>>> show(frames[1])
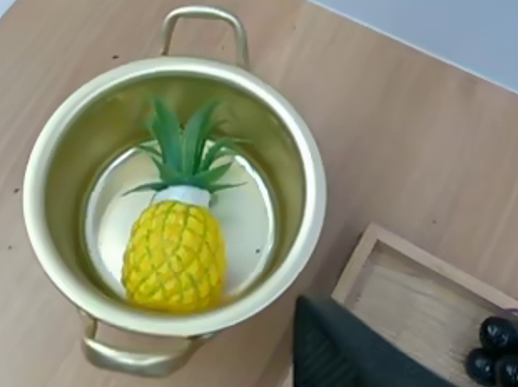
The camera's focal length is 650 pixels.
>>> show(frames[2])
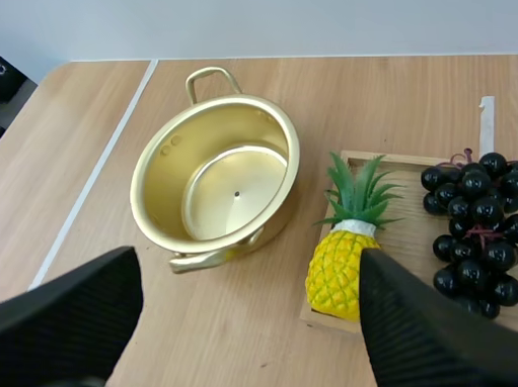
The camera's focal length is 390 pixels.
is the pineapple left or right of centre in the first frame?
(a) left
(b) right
a
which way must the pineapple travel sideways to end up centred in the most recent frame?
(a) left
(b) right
a
